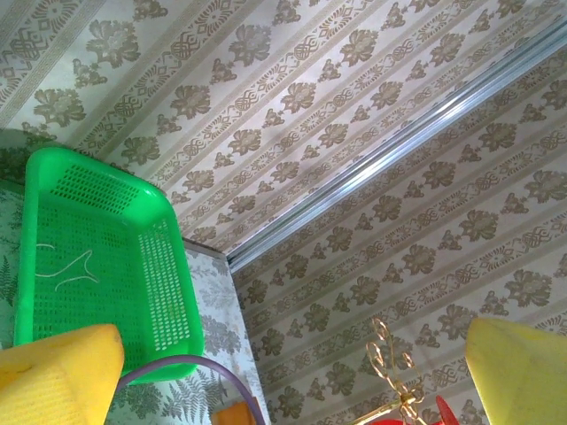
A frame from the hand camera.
which nearer pixel (304, 267) or pixel (352, 111)	pixel (352, 111)
pixel (424, 287) camera depth (mm)	700
estimated depth of pixel (174, 399) (mm)	569
nearer item, pixel (103, 369) vs pixel (335, 380)	pixel (103, 369)
range to pixel (172, 353) (mm)	562
pixel (174, 399) ↔ pixel (335, 380) distance (mm)	341
